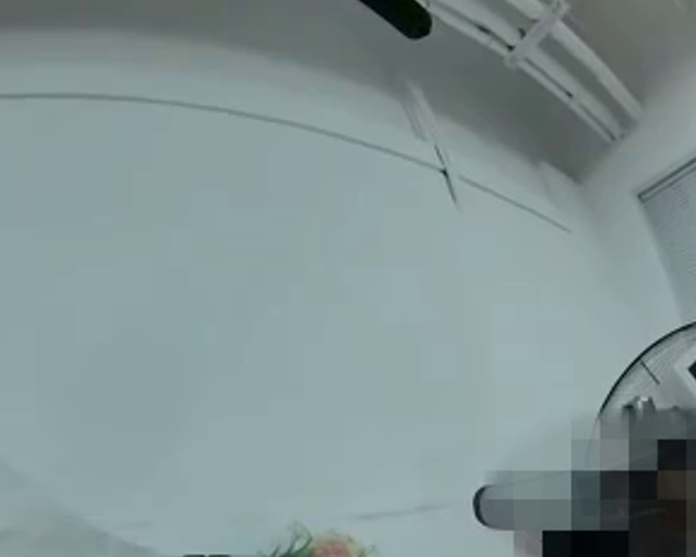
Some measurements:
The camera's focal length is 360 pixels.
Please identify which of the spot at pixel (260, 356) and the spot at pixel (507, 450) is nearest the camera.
spot at pixel (260, 356)
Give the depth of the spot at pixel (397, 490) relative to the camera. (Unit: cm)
75.2
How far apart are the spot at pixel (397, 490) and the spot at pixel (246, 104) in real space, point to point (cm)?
115.7
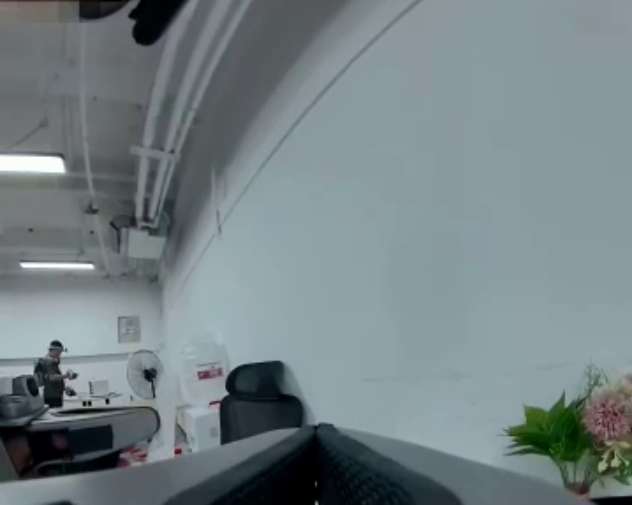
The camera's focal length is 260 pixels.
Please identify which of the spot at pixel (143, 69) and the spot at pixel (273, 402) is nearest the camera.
spot at pixel (273, 402)
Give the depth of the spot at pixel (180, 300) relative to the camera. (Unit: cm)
304.8
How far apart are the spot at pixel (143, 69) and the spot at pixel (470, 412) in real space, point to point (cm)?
299.7
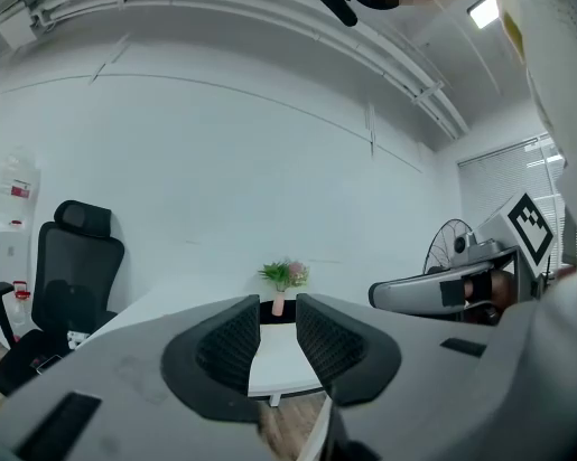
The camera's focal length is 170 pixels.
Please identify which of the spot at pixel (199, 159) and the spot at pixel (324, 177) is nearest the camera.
spot at pixel (199, 159)
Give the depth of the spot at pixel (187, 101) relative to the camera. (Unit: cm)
80.9
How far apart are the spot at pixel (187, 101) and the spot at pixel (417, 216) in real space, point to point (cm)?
230.1
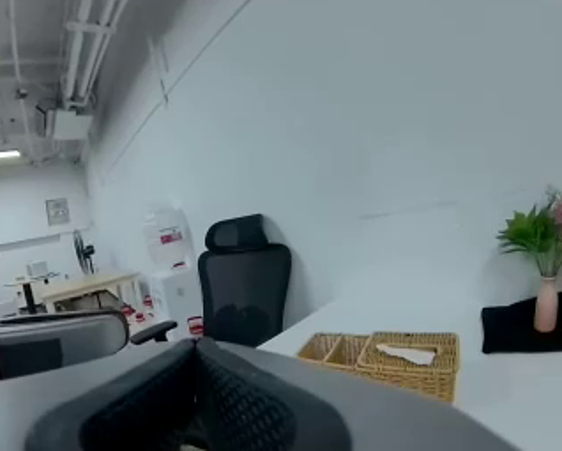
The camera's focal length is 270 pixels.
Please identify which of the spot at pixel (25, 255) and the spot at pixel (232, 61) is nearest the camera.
spot at pixel (232, 61)
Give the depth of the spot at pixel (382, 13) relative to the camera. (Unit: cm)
73.9
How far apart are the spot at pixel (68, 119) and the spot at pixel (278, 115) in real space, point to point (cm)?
299.3
